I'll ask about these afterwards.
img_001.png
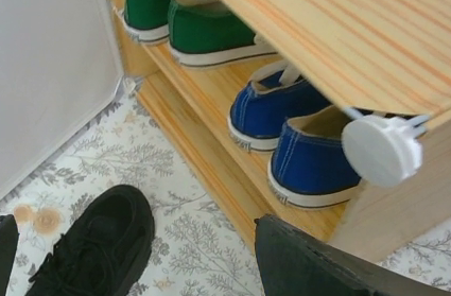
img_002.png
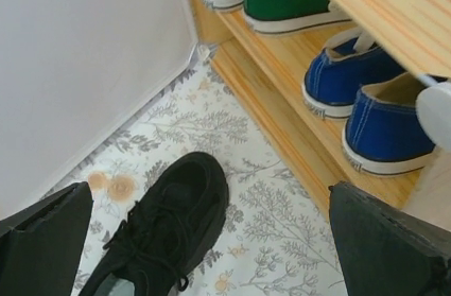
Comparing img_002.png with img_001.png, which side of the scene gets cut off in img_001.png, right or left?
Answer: left
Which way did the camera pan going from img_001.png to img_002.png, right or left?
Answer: left
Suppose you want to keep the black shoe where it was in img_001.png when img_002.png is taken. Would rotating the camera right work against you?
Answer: no
